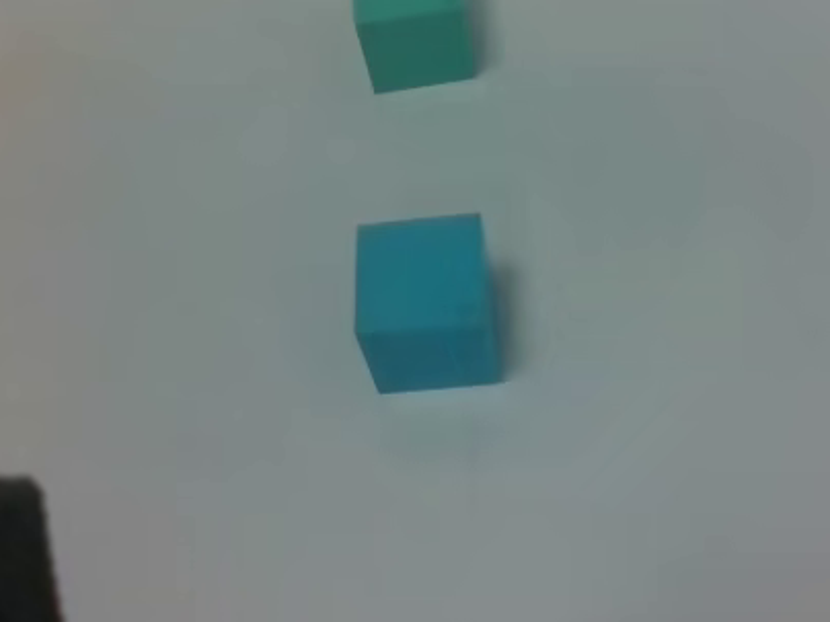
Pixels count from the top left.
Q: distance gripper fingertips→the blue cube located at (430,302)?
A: about 25.1 cm
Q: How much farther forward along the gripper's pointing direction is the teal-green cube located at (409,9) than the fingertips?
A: about 35.2 cm
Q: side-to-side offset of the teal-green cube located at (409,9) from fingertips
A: left by 1.3 cm
